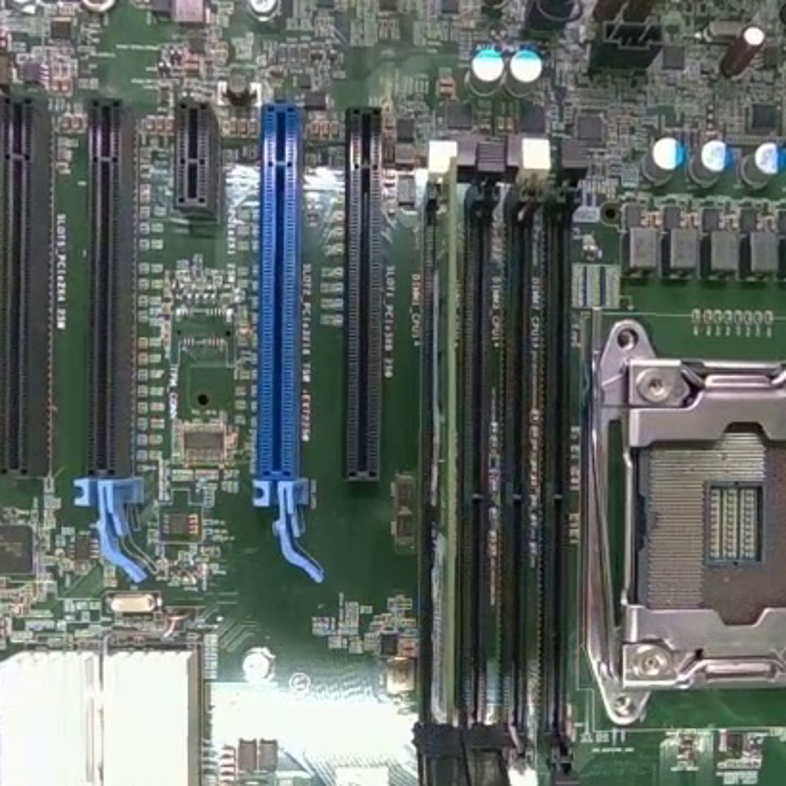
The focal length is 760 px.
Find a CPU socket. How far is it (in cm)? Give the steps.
Position in the image: (735, 528)
Opposite edges: (735, 362), (742, 686)
Apparent size = sqrt((742 - 735)^2 + (686 - 362)^2) = 324 px
Physical size: about 8.3 cm
Distance = focal length * physical size / apparent size = 760 * 8.3 / 324 = 19.5 cm
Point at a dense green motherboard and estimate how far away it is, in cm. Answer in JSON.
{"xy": [317, 675], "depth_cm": 19.1}
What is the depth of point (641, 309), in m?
0.196
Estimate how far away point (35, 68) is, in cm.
18.6
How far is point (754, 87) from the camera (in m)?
0.198
